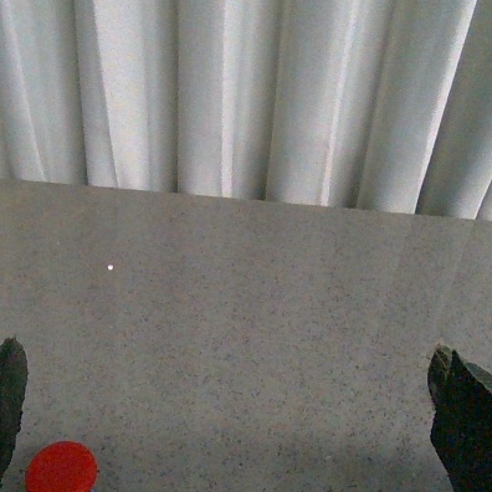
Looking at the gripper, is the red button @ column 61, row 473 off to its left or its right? left
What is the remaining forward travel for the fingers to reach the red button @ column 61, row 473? about 9.0 cm
